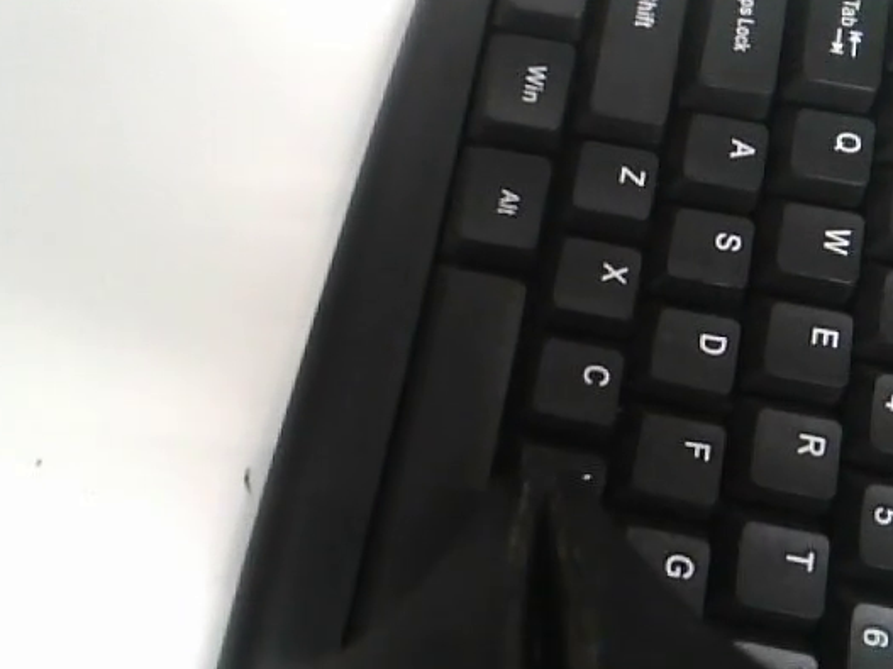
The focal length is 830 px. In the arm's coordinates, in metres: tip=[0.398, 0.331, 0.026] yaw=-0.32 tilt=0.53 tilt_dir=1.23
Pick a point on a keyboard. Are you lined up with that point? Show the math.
Keyboard: pixel (705, 249)
Going straight down, the gripper lands at: (534, 569)
Error right in the picture ≈ 0.031 m
Error up in the picture ≈ 0.057 m
Picture right, in the arm's axes = (cos(yaw), sin(yaw)) = (cos(-0.32), sin(-0.32)) = (0.949, -0.315)
Picture up, in the arm's axes = (-sin(yaw), cos(yaw)) = (0.315, 0.949)
Move = error right * picture right + error up * picture up = 0.031 * (0.949, -0.315) + 0.057 * (0.315, 0.949) = (0.047, 0.044) m
Target = tip + move = (0.398, 0.331) + (0.047, 0.044) = (0.445, 0.375) m
Distance to move = sqrt(0.047^2 + 0.044^2) = 0.064 m
Lined up (within 0.02 m)? 0.064 >= 0.02, so no
